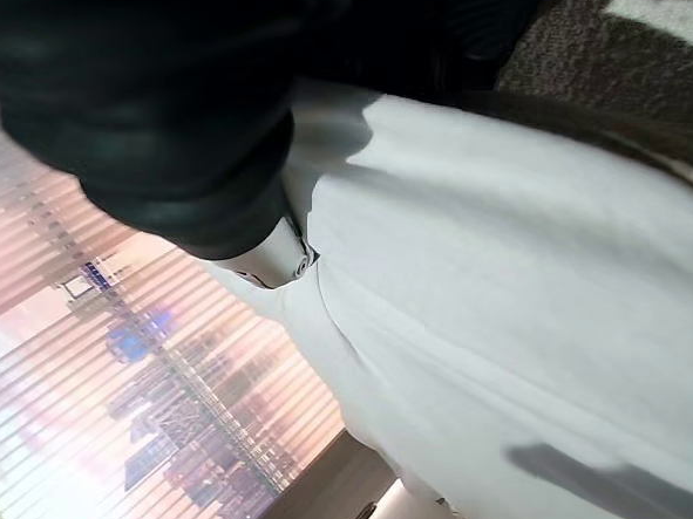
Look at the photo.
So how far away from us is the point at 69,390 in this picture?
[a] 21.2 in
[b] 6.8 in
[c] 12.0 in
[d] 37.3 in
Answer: d
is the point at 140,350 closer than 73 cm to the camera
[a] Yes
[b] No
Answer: b
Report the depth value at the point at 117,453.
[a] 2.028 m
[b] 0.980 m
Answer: b
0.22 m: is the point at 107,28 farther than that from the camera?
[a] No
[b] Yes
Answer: a
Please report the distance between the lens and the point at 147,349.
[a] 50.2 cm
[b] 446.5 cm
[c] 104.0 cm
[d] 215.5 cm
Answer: c
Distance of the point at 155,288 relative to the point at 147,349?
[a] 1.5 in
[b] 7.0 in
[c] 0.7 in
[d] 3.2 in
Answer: b
